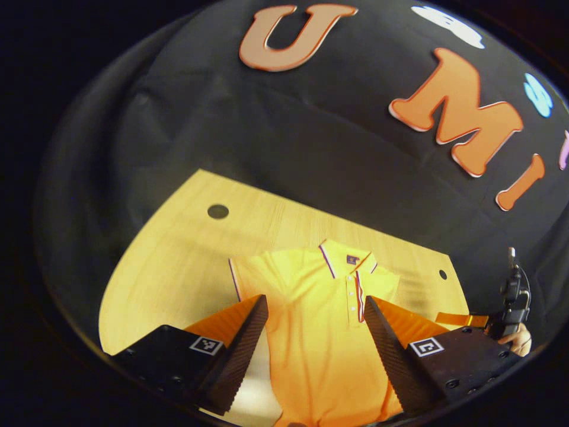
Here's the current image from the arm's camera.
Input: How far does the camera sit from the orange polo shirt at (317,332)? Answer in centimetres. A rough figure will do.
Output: ~29 cm
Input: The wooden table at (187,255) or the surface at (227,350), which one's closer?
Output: the surface at (227,350)
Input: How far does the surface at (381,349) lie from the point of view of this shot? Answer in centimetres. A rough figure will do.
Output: ~8 cm
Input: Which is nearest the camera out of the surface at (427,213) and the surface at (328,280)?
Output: the surface at (328,280)
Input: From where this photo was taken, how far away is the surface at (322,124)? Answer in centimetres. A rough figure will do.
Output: ~41 cm
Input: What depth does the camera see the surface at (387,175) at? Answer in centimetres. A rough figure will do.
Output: ~45 cm
